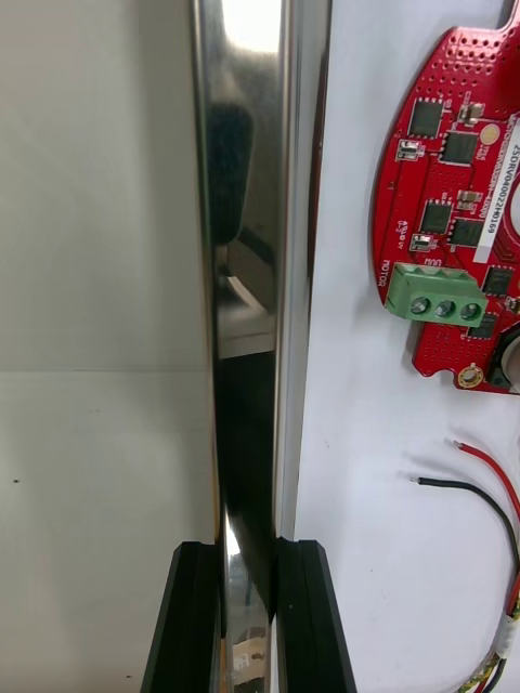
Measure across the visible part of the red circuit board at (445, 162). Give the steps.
Physical span ≈ 7.7 cm
Opposite edges: (445, 33), (445, 370)
Span in the image = 370 − 33 = 337 px
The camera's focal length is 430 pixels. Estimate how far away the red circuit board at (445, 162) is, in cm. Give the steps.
Depth = focal length × physical span / span in the image = 430 × 7.7 / 337 = 9.8 cm
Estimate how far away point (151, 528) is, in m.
0.131
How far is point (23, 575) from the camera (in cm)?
13.5
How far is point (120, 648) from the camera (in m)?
0.156
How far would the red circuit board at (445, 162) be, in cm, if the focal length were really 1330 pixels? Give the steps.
Depth = focal length × physical span / span in the image = 1330 × 7.7 / 337 = 30.4 cm
